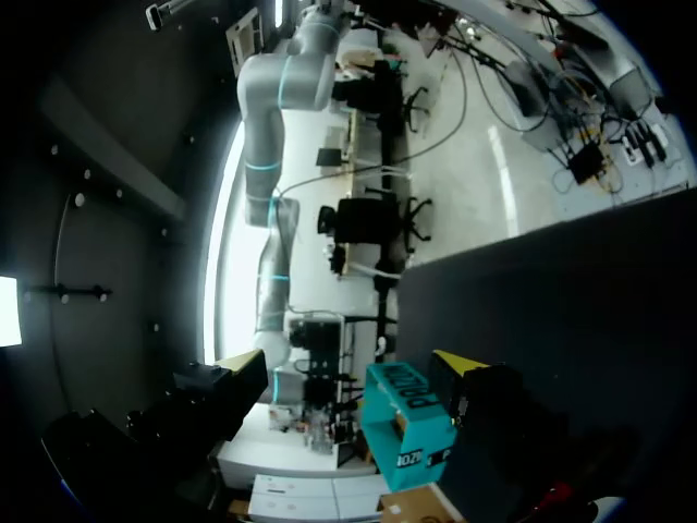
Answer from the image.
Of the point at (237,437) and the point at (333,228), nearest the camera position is the point at (333,228).
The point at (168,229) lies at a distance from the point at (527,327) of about 3.57 metres.
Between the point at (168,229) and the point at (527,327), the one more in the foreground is the point at (527,327).
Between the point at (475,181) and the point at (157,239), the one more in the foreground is the point at (475,181).
